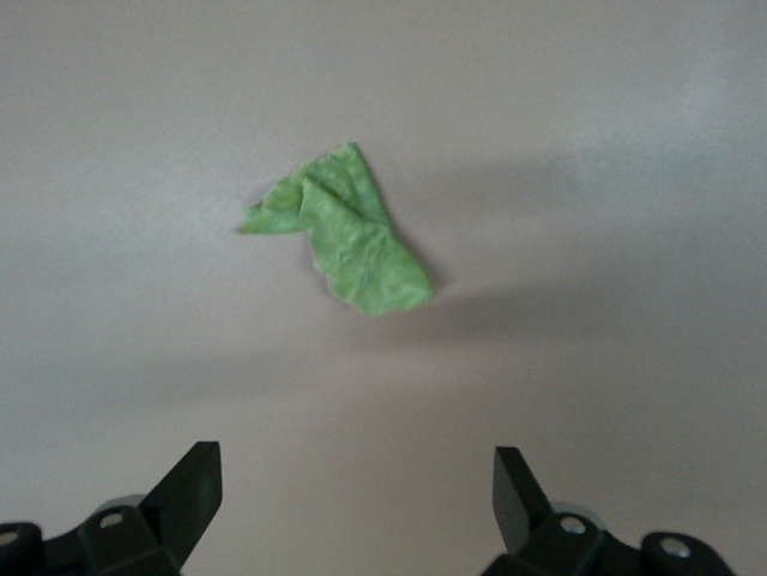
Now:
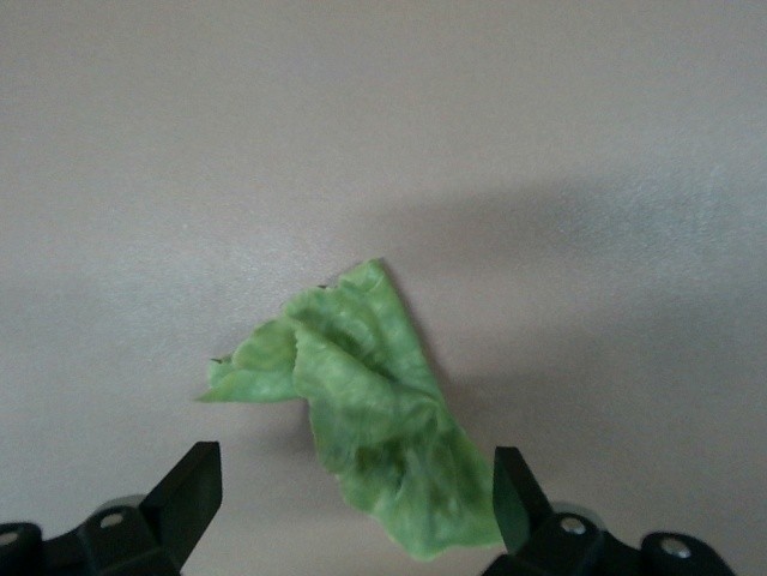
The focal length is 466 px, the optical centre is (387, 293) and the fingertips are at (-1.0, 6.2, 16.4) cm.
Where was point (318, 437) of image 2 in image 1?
[314, 251]
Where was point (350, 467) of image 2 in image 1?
[334, 268]
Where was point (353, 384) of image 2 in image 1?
[337, 214]
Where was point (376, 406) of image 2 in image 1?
[351, 228]
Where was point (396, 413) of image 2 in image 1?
[362, 233]
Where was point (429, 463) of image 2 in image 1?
[381, 261]
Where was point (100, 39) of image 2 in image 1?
out of view
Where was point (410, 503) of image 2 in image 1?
[370, 286]
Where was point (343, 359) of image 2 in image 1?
[331, 199]
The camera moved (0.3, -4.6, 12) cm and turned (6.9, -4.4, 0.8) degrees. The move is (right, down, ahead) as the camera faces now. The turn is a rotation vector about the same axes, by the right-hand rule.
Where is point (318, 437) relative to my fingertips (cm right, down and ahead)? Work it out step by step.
Match in image 1: (314, 251)
Lens distortion: small
Corrected for the turn = (314, 251) rotated by (-6.9, 4.4, -0.8) degrees = (350, 308)
Disparity in y = 308 - 437 = -129 px
Pixels from centre = 308 - 293 = 15 px
Depth = (focal length * move down - pixels from centre * move ahead) / disparity = (466 * (-4.6) - 15 * 12) / (-129) = (-2143.6 - 180) / (-129) = -2323.6 / (-129) = 18.0 cm
Right of the camera = (x - centre x) * depth / focal length = (318 - 387) * 18.0 / 466 = -2.7 cm
Down from the camera = (y - centre y) * depth / focal length = (437 - 293) * 18.0 / 466 = 5.6 cm
From the fingertips = (right, down, depth) - fingertips = (-2.7, 5.6, 18.0) - (-1.0, 6.2, 16.4) = (-1.7, -0.6, 1.6) cm
Is that point where the fingertips would close? no
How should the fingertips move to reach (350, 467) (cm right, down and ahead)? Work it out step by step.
Match in image 1: (334, 268)
Lens distortion: small
Corrected for the turn = (334, 268) rotated by (-6.9, 4.4, -0.8) degrees = (370, 325)
Disparity in y = 325 - 467 = -142 px
Pixels from centre = 325 - 293 = 32 px
Depth = (focal length * move down - pixels from centre * move ahead) / disparity = (466 * (-4.6) - 32 * 12) / (-142) = (-2143.6 - 384) / (-142) = -2527.6 / (-142) = 17.8 cm
Right of the camera = (x - centre x) * depth / focal length = (350 - 387) * 17.8 / 466 = -1.4 cm
Down from the camera = (y - centre y) * depth / focal length = (467 - 293) * 17.8 / 466 = 6.6 cm
From the fingertips = (right, down, depth) - fingertips = (-1.4, 6.6, 17.8) - (-1.0, 6.2, 16.4) = (-0.4, 0.4, 1.4) cm
Is that point where the fingertips would close? maybe
